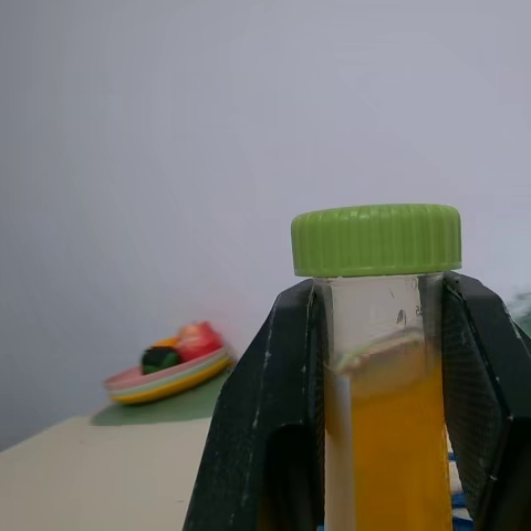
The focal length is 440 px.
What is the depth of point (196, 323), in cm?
77.3
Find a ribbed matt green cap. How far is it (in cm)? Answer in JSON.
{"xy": [372, 240], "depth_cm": 7.5}
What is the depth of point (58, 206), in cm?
90.7
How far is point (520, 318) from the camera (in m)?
0.415
